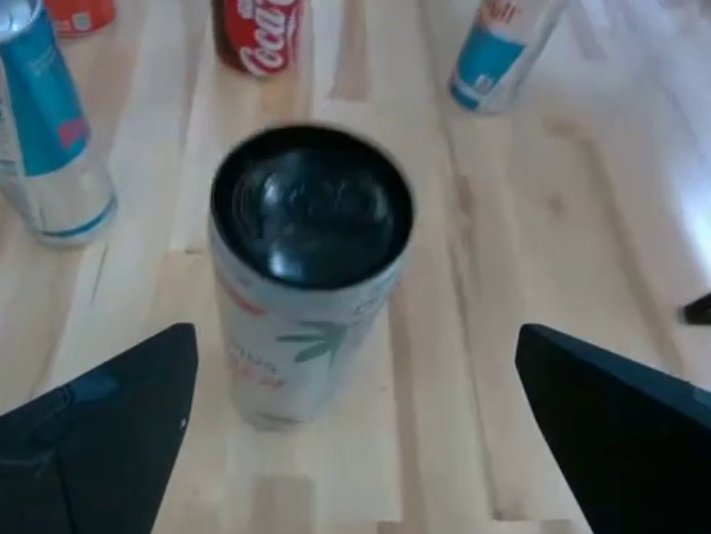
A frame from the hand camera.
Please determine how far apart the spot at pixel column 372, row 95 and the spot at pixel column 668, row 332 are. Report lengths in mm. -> roughly 258 millimetres
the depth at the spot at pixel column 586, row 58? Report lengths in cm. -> Maybe 45.2 centimetres.
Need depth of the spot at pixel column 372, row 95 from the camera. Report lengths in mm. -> Somewhere near 382 millimetres.
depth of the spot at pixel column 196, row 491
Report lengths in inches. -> About 9.0 inches.
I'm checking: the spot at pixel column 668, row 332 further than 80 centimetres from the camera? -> no
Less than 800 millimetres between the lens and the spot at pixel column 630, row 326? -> yes
